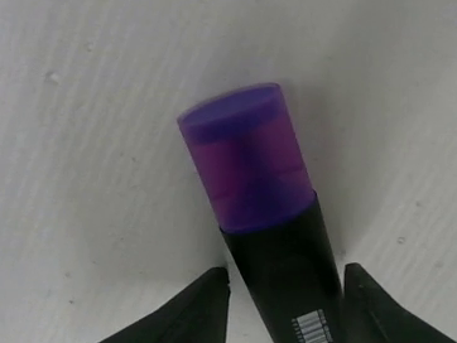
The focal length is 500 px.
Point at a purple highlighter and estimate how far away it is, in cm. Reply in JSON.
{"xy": [237, 133], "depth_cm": 11.5}
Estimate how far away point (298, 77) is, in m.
0.13
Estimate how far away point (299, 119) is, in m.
0.13
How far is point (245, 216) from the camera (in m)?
0.12
